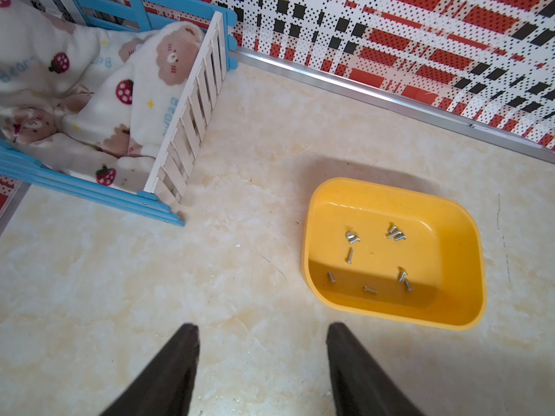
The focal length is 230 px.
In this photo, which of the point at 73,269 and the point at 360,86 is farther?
the point at 360,86

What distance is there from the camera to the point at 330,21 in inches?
16.43

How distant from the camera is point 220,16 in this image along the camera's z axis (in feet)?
1.080

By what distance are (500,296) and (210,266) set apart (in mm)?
462

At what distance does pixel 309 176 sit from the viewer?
402 millimetres

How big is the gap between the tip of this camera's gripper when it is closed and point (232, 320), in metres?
0.255

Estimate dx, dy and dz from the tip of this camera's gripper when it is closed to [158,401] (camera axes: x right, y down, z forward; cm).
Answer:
(-2.5, 0.0, -3.4)

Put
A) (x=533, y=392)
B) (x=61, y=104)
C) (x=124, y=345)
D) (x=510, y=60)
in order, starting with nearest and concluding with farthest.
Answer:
(x=124, y=345) < (x=61, y=104) < (x=533, y=392) < (x=510, y=60)

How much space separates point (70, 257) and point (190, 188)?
7.39 inches

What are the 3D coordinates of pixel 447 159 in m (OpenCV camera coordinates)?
(0.314, -0.085, 0.460)

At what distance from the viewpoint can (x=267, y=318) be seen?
1.093ft

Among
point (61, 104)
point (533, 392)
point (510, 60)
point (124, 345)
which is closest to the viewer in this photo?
point (124, 345)

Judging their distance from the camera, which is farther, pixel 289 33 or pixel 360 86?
pixel 360 86

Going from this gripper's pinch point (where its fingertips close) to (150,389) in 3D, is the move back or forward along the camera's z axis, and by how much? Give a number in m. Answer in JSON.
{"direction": "back", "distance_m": 0.036}

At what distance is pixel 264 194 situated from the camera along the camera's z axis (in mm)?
380

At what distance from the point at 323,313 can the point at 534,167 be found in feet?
1.631

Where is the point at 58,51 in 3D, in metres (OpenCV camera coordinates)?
(-0.313, -0.210, 0.306)

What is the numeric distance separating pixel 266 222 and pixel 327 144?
175 mm

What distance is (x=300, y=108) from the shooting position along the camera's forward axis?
43.5 centimetres

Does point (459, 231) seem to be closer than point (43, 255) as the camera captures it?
No

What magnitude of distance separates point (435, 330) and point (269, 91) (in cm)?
45.7

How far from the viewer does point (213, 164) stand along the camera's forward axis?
1.240 ft

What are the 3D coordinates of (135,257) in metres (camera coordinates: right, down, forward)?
(-0.205, 0.066, 0.322)

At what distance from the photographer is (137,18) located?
1.174 feet

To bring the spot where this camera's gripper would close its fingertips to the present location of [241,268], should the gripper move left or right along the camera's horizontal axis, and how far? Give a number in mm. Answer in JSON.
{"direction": "left", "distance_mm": 47}

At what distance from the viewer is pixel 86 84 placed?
1.146 ft

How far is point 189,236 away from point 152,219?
0.061 m
